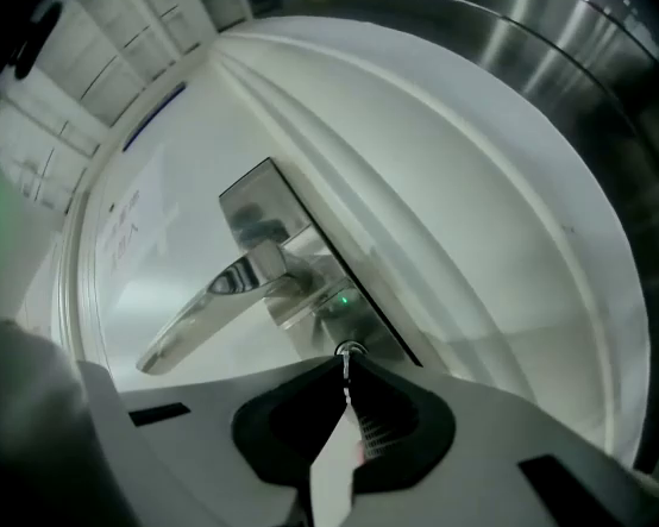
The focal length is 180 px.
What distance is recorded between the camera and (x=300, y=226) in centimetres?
14.1

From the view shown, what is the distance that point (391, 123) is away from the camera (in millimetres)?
105

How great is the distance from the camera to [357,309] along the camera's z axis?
11.9 centimetres

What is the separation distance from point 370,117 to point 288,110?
0.087 meters

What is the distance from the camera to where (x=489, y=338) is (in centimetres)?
7.8

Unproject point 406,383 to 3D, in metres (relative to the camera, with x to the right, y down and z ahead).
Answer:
(0.033, 0.053, 0.066)

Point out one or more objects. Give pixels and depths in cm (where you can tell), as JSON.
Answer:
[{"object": "door handle", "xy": [221, 303], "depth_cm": 8.1}, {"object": "lock", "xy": [350, 351]}]

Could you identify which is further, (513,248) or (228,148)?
(228,148)

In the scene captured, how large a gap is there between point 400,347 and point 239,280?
10.6cm

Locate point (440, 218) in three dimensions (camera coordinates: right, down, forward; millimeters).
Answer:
(65, -27, 92)

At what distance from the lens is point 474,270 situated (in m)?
0.083

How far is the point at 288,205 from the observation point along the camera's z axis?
0.488ft

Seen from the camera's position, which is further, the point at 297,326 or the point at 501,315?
the point at 297,326

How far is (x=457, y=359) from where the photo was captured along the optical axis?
8.7 centimetres

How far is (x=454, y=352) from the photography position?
0.088 m

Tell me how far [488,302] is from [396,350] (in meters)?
0.066

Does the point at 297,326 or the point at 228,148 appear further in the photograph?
the point at 228,148

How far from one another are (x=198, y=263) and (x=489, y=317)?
251 mm
